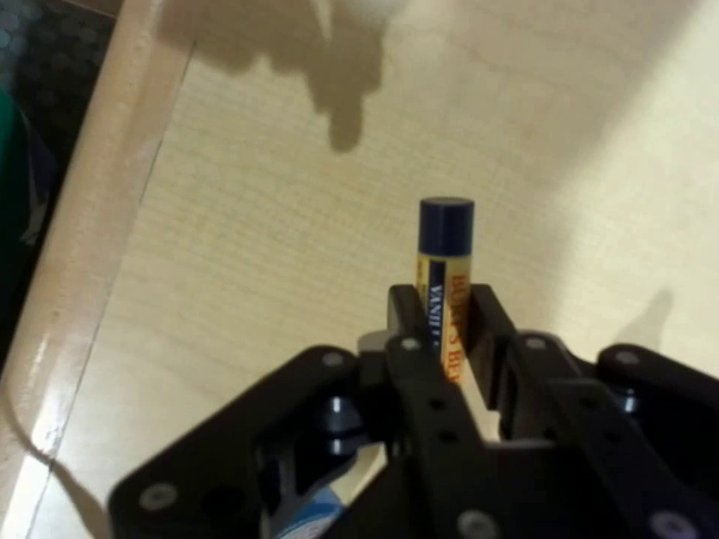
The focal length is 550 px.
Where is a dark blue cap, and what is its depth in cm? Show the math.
Pixel: (447, 212)
Edges: (444, 256), (447, 197)
Span in pixels = sqrt((447 - 444)^2 + (256 - 197)^2) = 59 px
Real span: about 1.6 cm
Depth = focal length * real span / span in pixels = 550 * 1.6 / 59 = 14.9 cm
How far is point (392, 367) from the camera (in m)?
0.12
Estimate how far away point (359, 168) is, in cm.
25.7
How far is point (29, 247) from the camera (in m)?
0.40
